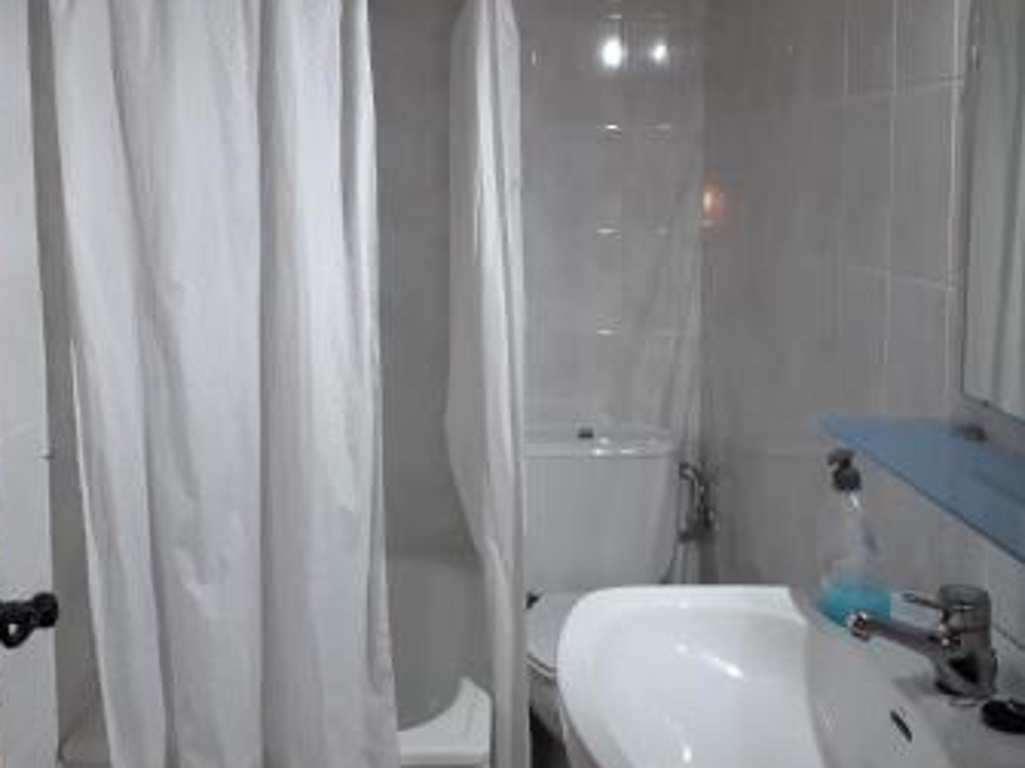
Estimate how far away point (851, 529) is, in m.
1.428
